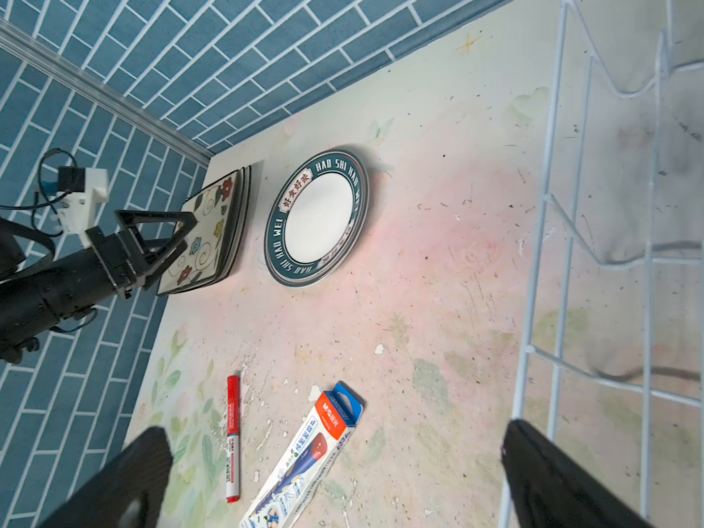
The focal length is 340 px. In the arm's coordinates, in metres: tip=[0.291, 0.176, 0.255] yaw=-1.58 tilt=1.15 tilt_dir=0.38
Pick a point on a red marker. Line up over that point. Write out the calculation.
Red marker: at (233, 477)
Where the gripper would land: (541, 455)
Offset right in the image ≈ -0.360 m
Offset up in the image ≈ -0.015 m
Image right, in the arm's axes = (cos(yaw), sin(yaw)) = (cos(-1.58), sin(-1.58)) = (-0.009, -1.000)
Image up, in the arm's axes = (-sin(yaw), cos(yaw)) = (1.000, -0.009)
Move = offset right * image right + offset up * image up = -0.360 * (-0.009, -1.000) + (-0.015) * (1.000, -0.009) = (-0.012, 0.360) m
Goal = tip + move = (0.291, 0.176) + (-0.012, 0.360) = (0.279, 0.536) m
Length of the move = sqrt((-0.012)^2 + 0.360^2) = 0.360 m
Lined up to begin with (within 0.02 m)? 0.360 >= 0.02, so no
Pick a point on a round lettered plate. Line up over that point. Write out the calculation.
Round lettered plate: at (317, 214)
Where the gripper would land: (541, 455)
Offset right in the image ≈ -0.217 m
Offset up in the image ≈ 0.302 m
Image right, in the arm's axes = (cos(yaw), sin(yaw)) = (cos(-1.58), sin(-1.58)) = (-0.009, -1.000)
Image up, in the arm's axes = (-sin(yaw), cos(yaw)) = (1.000, -0.009)
Move = offset right * image right + offset up * image up = -0.217 * (-0.009, -1.000) + 0.302 * (1.000, -0.009) = (0.304, 0.214) m
Goal = tip + move = (0.291, 0.176) + (0.304, 0.214) = (0.595, 0.390) m
Length of the move = sqrt(0.304^2 + 0.214^2) = 0.372 m
Lined up to begin with (within 0.02 m)? 0.372 >= 0.02, so no
